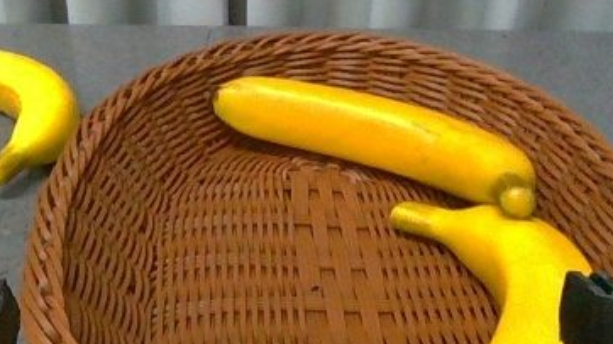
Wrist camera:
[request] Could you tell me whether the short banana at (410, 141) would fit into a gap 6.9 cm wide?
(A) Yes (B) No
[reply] A
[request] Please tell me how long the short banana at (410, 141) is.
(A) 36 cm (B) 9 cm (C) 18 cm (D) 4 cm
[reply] C
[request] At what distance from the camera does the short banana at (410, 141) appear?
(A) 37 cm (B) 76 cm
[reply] A
